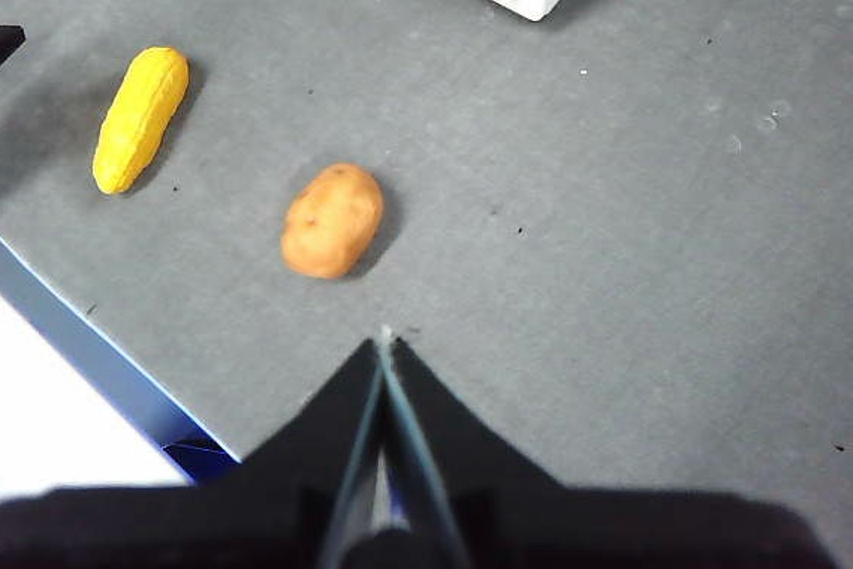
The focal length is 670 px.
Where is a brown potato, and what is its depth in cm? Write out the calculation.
Pixel: (332, 219)
Edges: (301, 273), (363, 169)
Span in the image = sqrt((363 - 301)^2 + (273 - 169)^2) = 121 px
Physical span: about 8.8 cm
Distance from the camera = focal length * physical span / span in the image = 670 * 8.8 / 121 = 48.7 cm
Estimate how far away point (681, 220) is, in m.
0.50
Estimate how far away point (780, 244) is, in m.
0.49
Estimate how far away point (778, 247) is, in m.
0.49
